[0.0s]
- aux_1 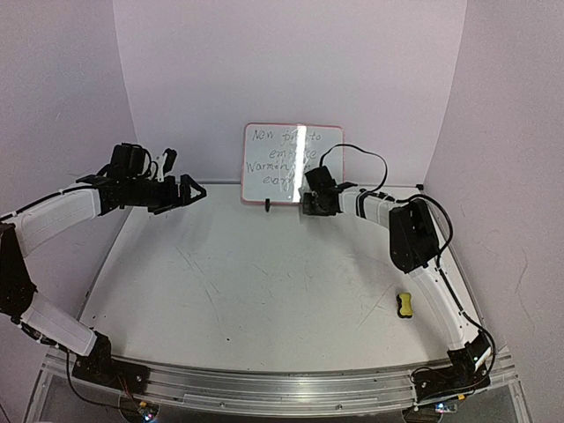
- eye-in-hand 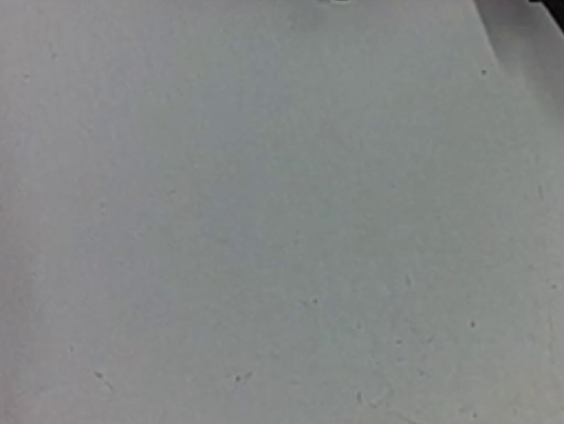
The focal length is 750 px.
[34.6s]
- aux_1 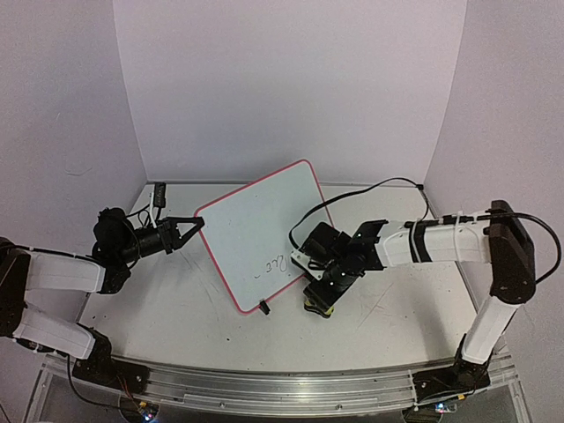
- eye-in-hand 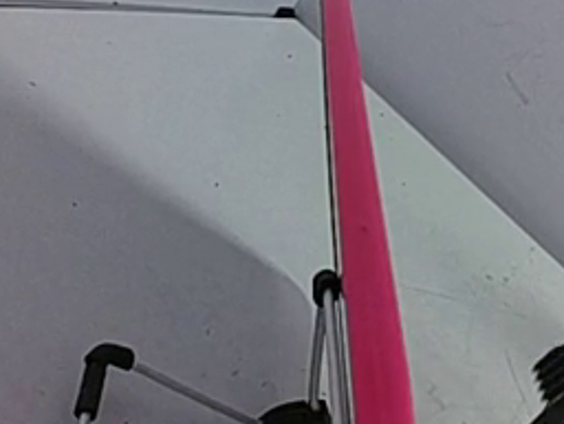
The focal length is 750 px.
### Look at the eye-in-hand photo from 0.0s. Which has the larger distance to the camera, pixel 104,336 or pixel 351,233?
pixel 351,233

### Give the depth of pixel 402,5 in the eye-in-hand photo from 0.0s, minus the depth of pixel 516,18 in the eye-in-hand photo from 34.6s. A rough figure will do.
-38 centimeters

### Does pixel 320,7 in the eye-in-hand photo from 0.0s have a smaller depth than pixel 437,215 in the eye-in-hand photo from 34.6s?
yep

